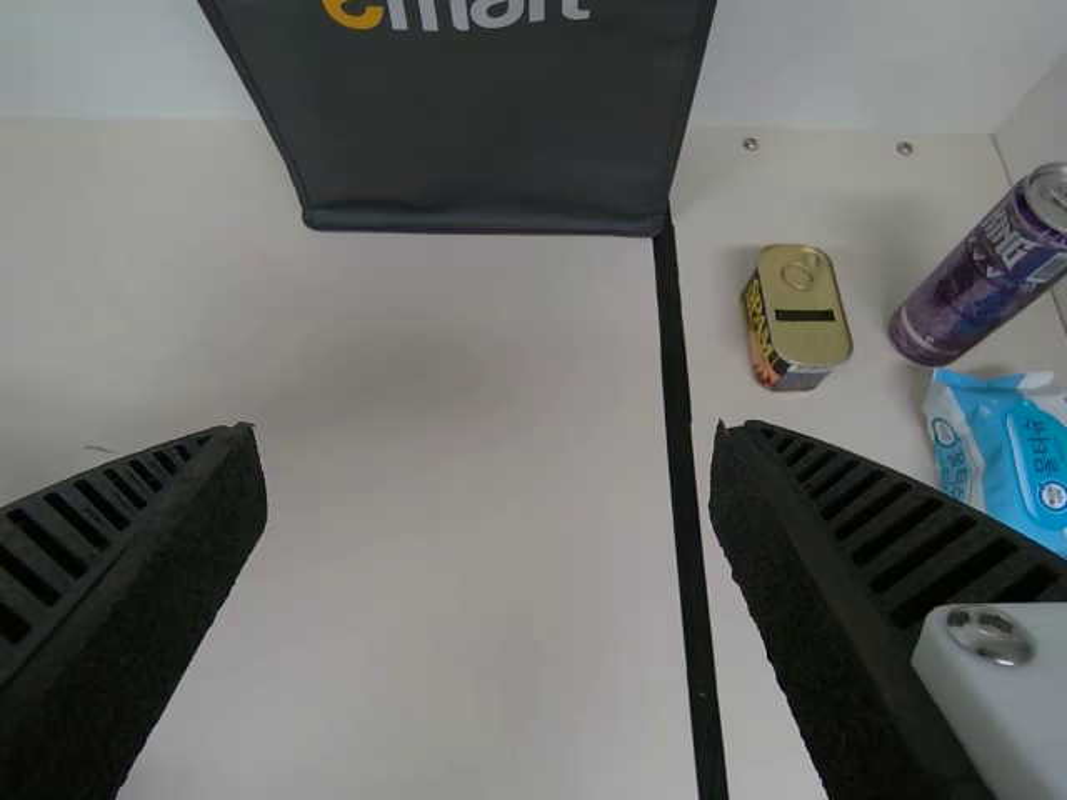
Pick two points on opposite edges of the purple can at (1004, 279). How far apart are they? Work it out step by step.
True size: about 5.7 cm
Endpoints: (963, 238), (1029, 304)
Size in pixels = sqrt((1029 - 963)^2 + (304 - 238)^2) = 93 px
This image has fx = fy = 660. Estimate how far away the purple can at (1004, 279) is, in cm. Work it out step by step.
Distance = focal length * true size / size in pixels = 660 * 5.7 / 93 = 40.5 cm
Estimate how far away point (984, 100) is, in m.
0.566
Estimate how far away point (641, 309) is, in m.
0.510
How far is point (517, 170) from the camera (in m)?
0.485
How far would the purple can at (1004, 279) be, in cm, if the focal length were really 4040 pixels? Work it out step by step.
Distance = focal length * true size / size in pixels = 4040 * 5.7 / 93 = 247.6 cm
